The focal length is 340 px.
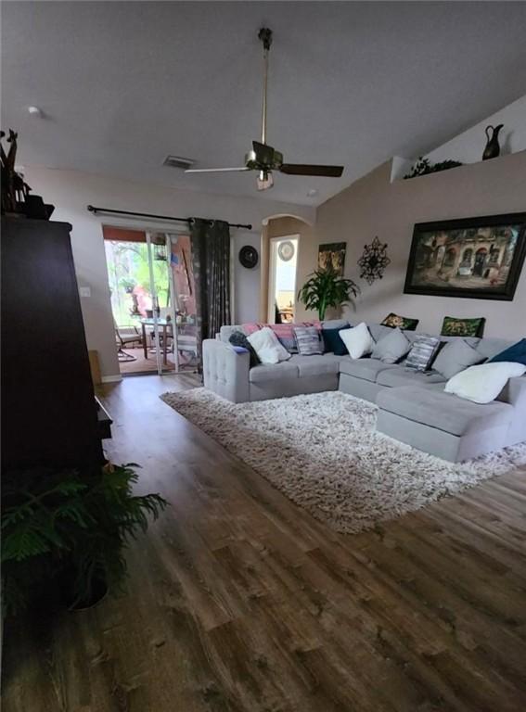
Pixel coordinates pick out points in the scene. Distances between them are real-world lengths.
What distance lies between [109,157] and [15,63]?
1.43 m

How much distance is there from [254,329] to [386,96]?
286cm

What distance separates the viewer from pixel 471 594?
1609 millimetres

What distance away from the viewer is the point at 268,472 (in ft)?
8.38

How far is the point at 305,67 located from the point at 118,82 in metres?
1.67

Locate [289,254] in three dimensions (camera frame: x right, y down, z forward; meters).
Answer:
(0.62, -2.36, 7.95)

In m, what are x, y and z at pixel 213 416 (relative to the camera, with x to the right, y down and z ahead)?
(-0.51, 0.63, 3.58)

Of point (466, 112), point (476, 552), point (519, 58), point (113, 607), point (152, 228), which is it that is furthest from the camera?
point (152, 228)

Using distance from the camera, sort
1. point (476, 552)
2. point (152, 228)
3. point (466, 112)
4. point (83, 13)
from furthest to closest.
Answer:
point (152, 228), point (466, 112), point (83, 13), point (476, 552)

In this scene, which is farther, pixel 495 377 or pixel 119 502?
pixel 495 377

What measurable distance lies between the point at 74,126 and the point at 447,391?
449 cm

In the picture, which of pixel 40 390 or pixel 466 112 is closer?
pixel 40 390

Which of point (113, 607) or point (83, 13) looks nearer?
point (113, 607)

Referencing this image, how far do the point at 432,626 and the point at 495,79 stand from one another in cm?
475

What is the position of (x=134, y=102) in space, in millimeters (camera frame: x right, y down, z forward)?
(-1222, -2404, 3246)

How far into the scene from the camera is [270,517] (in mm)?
2094

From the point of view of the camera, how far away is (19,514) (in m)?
1.12

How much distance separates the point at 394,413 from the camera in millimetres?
3098

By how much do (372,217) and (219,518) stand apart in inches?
193

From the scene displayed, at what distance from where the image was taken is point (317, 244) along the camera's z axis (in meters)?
6.39

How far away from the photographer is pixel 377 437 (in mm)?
3150

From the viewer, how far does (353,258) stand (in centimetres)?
570

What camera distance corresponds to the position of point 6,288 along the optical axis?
1178 millimetres
